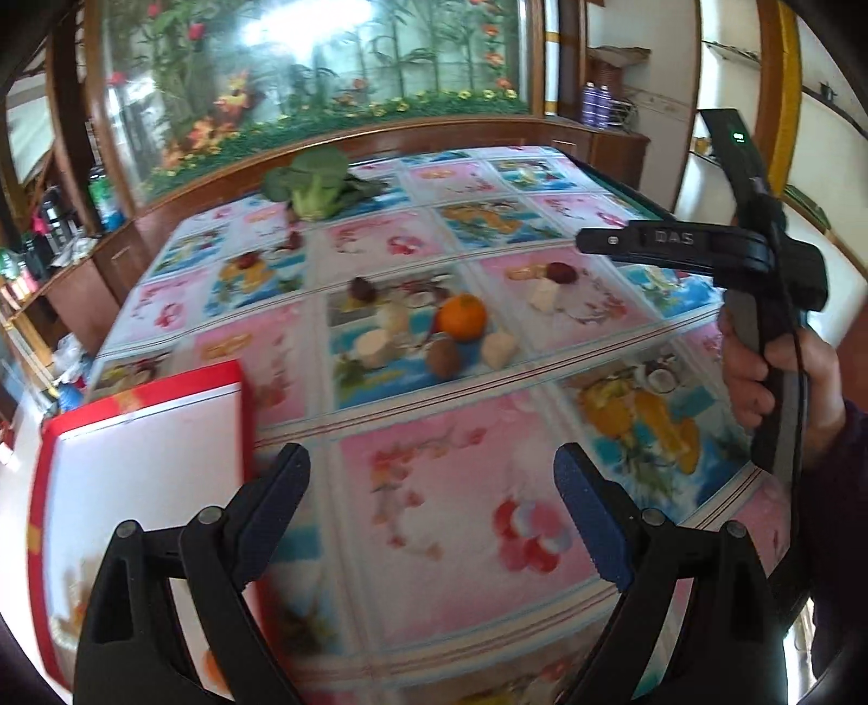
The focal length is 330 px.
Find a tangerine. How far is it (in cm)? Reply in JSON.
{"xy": [461, 316], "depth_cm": 22.6}
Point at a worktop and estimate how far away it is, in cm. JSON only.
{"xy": [451, 478], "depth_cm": 17.6}
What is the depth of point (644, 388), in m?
0.205
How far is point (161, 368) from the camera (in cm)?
24.6
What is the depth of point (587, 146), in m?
1.133
